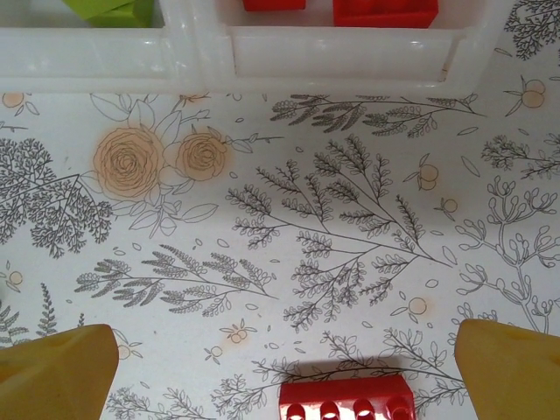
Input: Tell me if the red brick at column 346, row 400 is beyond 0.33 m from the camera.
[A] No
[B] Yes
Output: [A]
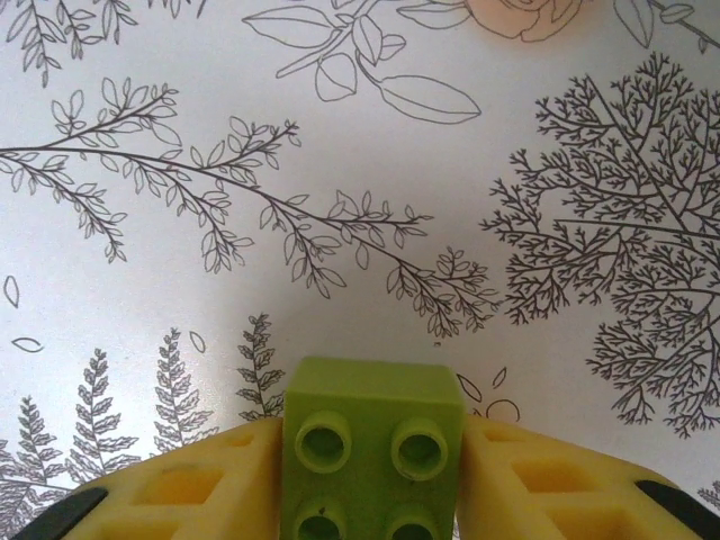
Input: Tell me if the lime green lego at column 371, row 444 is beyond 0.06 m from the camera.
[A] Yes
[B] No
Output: [A]
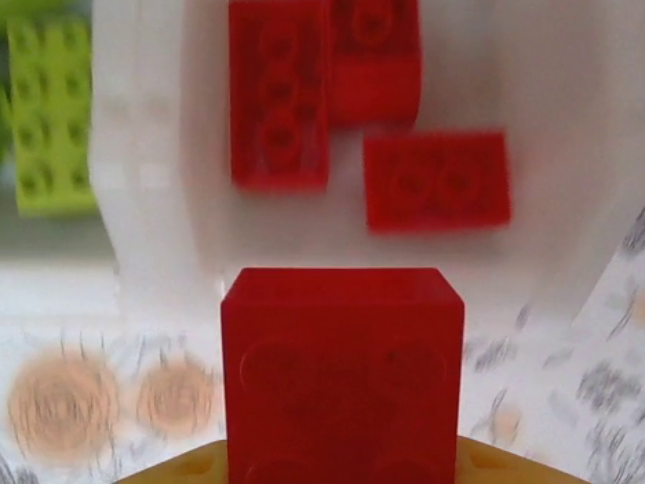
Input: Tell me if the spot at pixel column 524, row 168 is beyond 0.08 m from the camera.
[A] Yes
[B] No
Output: [A]
